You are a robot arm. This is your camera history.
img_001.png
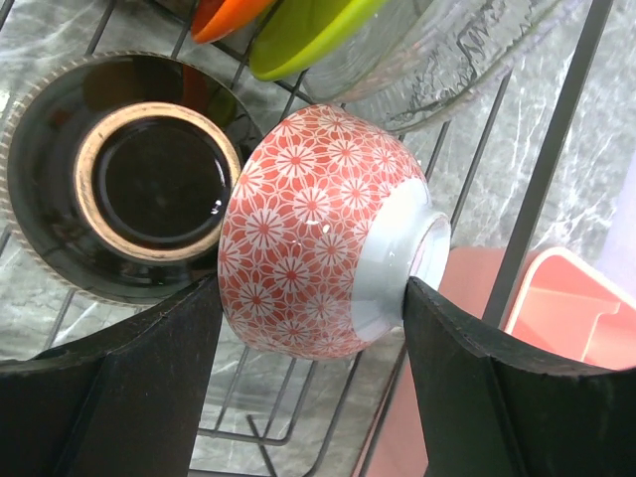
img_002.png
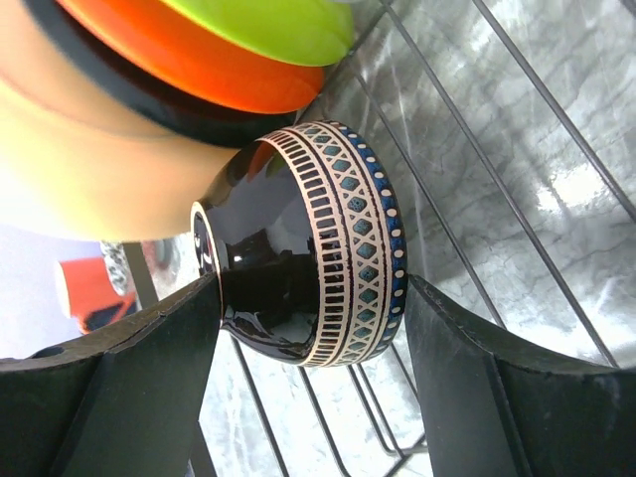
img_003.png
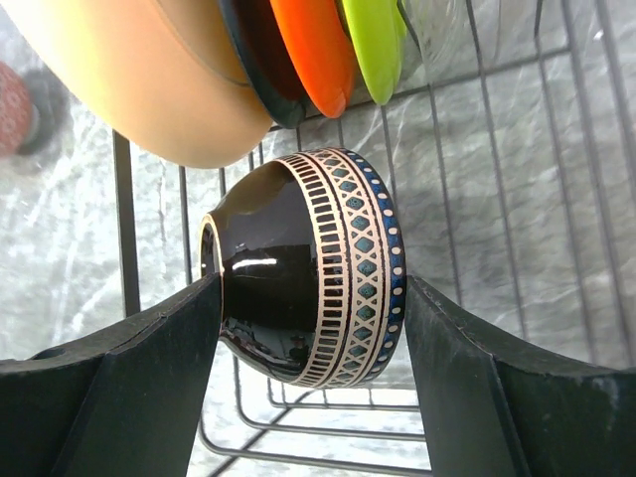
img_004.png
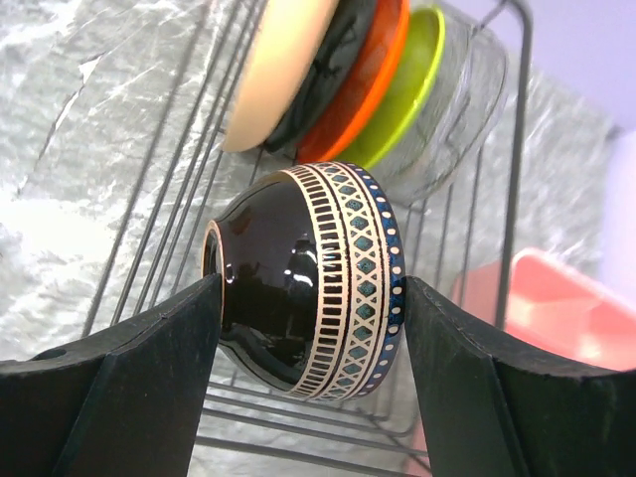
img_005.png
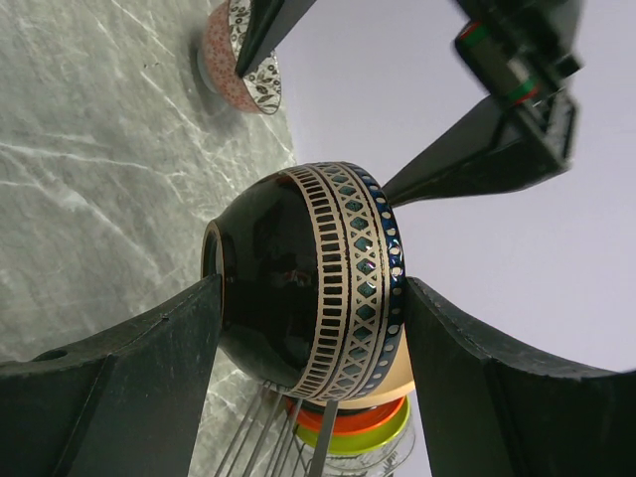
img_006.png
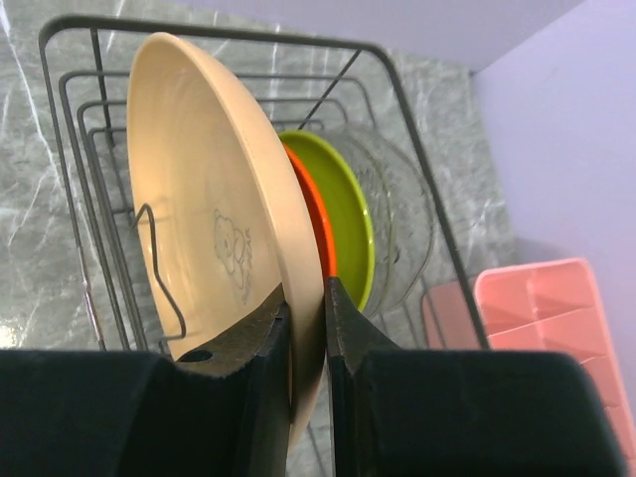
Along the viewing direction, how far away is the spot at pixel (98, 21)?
206 millimeters
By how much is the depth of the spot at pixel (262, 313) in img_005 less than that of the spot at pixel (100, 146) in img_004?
166 millimeters
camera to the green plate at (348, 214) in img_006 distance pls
234 millimeters
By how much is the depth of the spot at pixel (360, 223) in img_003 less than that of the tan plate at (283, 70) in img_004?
66 millimeters
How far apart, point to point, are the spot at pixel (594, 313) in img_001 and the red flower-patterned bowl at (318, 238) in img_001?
270 millimeters
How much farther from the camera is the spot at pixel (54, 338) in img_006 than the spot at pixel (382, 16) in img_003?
93 millimeters
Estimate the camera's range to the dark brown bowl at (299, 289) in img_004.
134 millimeters
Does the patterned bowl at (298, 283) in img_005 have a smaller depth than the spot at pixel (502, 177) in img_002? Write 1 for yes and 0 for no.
1
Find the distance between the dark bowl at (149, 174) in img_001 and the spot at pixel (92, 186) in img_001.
17 millimeters
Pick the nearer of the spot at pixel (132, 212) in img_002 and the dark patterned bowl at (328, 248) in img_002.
the dark patterned bowl at (328, 248) in img_002
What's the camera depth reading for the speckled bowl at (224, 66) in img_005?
356 millimeters
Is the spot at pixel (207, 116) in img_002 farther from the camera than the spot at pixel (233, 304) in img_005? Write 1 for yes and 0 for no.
1
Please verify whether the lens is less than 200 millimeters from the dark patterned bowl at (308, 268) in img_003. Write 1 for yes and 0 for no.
1
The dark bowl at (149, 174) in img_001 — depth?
128 millimeters
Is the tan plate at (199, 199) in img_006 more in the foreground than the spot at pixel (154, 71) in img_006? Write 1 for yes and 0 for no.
0
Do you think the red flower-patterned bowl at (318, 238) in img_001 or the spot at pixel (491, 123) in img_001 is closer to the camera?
the red flower-patterned bowl at (318, 238) in img_001
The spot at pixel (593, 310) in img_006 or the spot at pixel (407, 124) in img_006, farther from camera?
the spot at pixel (593, 310) in img_006
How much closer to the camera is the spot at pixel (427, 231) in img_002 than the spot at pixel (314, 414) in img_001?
63 millimeters
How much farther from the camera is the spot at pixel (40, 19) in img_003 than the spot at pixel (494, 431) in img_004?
78 millimeters
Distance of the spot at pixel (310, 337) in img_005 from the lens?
136 millimeters
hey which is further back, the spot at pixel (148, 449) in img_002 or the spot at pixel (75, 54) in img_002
the spot at pixel (75, 54) in img_002
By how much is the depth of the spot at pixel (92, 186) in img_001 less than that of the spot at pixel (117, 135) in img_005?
157 millimeters
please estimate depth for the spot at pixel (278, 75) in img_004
206 millimeters
